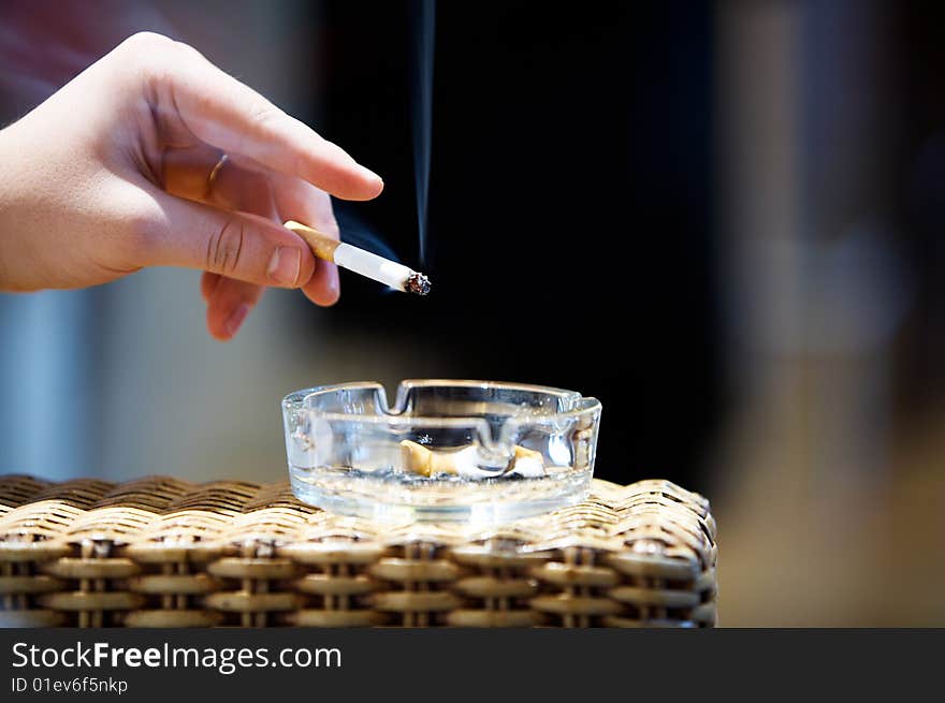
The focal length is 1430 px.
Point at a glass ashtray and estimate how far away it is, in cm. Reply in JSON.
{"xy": [441, 449], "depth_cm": 50.6}
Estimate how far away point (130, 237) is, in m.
0.56
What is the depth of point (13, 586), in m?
0.44
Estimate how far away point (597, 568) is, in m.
0.43
